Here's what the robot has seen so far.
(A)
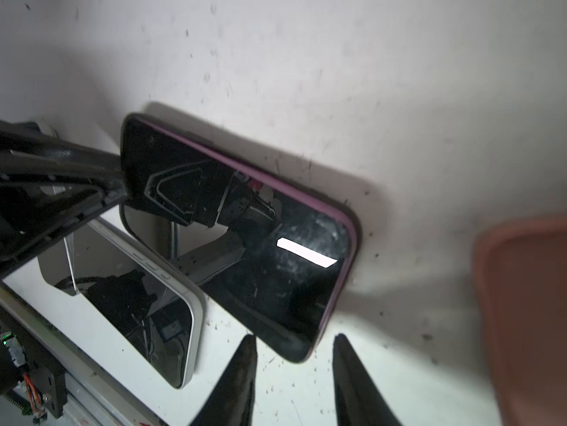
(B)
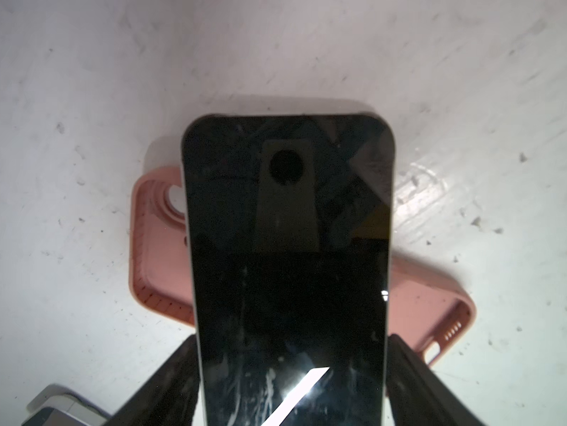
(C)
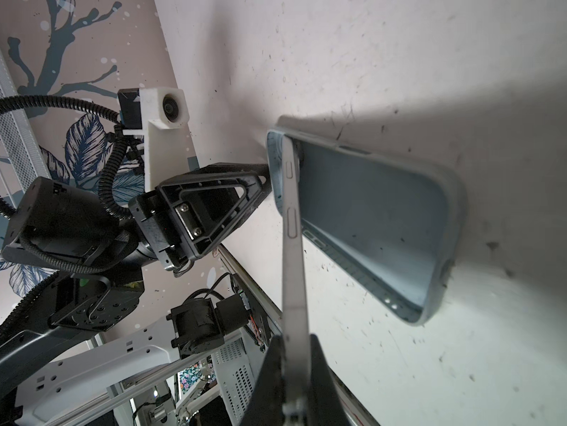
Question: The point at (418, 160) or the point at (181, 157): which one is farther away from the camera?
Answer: The point at (181, 157)

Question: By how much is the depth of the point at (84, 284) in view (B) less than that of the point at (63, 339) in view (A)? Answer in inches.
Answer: 5.9 inches

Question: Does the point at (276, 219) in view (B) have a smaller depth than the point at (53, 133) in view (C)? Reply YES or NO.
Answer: YES

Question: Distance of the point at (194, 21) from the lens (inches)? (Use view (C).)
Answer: 12.9 inches

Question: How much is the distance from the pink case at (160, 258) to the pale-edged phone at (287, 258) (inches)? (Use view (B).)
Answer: 2.9 inches

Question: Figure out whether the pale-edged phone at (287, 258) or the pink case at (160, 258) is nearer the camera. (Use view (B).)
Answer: The pale-edged phone

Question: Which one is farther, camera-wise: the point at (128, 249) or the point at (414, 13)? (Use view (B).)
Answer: The point at (128, 249)

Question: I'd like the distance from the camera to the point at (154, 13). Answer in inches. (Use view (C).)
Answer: 25.5 inches

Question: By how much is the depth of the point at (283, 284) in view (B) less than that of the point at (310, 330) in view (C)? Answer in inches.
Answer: 6.8 inches

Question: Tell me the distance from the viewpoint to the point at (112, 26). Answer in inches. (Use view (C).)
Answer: 24.2 inches

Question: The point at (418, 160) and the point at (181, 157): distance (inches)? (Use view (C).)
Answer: 8.3 inches

